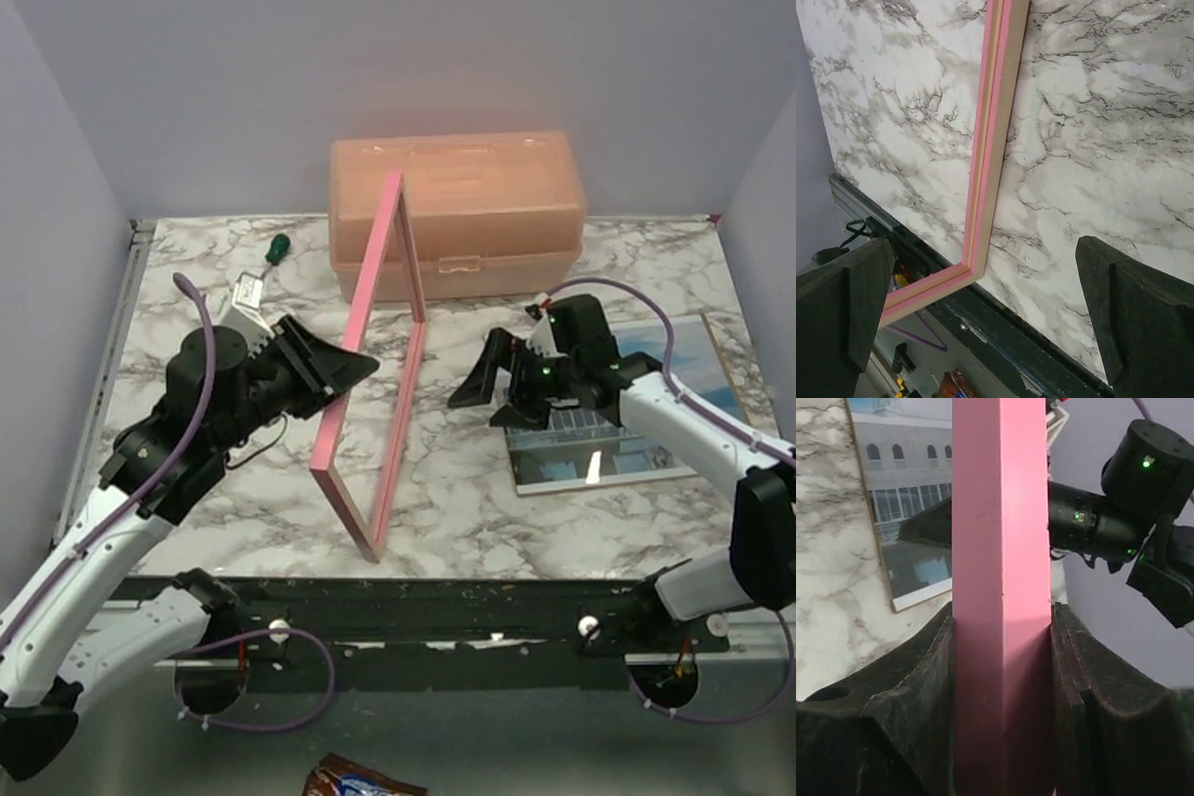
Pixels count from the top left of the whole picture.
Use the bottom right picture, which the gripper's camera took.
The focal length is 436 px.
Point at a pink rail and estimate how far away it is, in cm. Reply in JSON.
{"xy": [999, 452], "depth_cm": 11.6}
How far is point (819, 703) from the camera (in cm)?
6.7
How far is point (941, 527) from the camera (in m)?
0.32
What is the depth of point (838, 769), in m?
0.05
